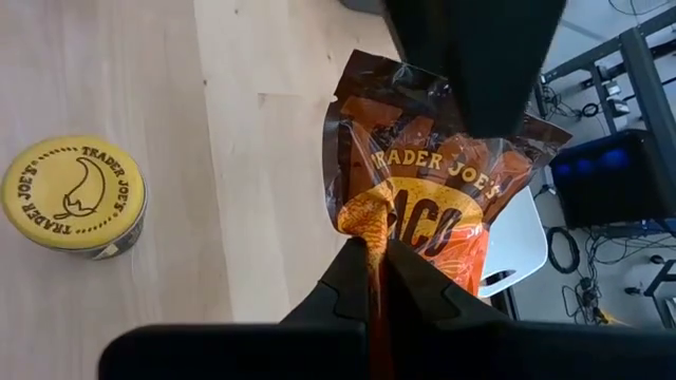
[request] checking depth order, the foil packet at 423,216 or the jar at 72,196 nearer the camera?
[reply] The foil packet.
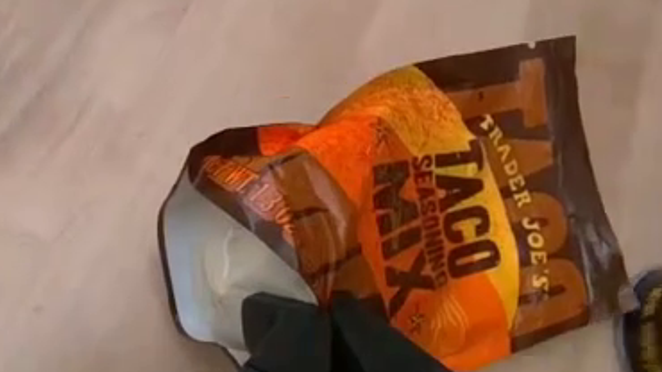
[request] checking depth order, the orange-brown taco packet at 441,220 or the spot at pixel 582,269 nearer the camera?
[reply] The orange-brown taco packet at 441,220.
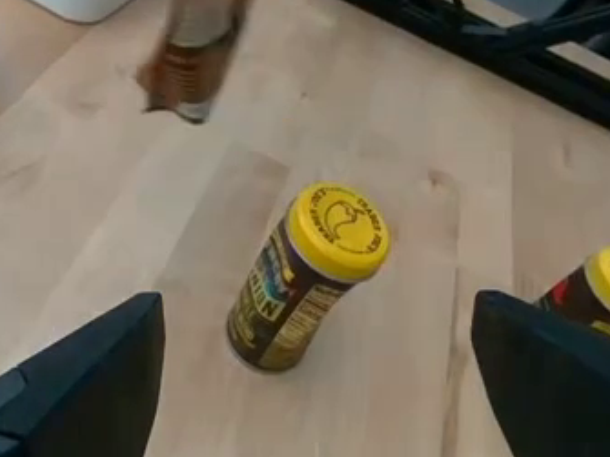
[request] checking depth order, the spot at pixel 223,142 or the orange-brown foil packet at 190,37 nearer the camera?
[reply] The orange-brown foil packet at 190,37.
